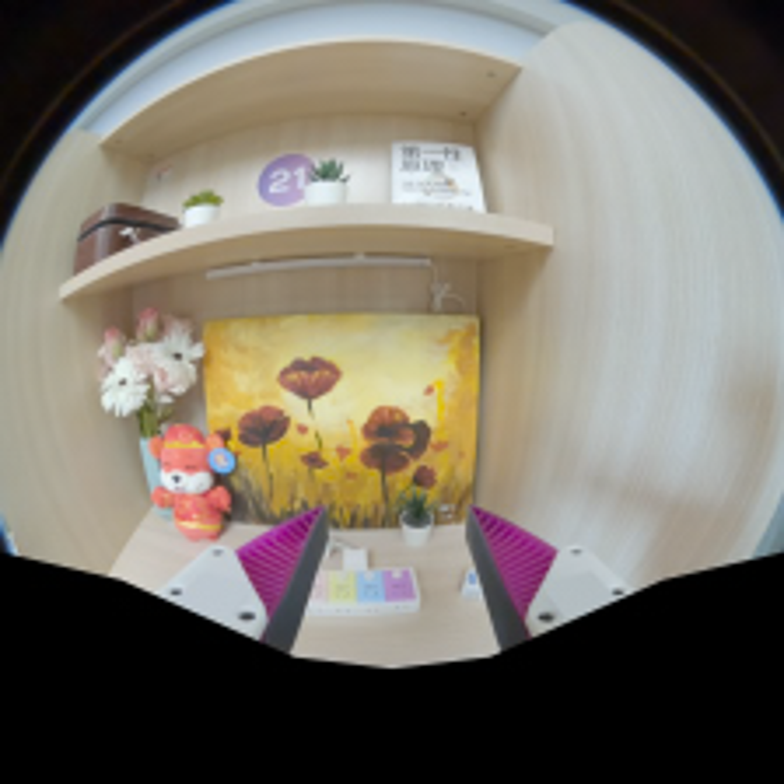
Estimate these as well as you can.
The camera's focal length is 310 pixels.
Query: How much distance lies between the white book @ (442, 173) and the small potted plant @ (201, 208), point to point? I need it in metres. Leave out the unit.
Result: 0.385
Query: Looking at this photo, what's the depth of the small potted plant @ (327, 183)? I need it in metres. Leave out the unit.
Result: 0.311
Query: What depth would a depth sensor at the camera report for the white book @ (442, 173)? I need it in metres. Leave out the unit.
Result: 0.414
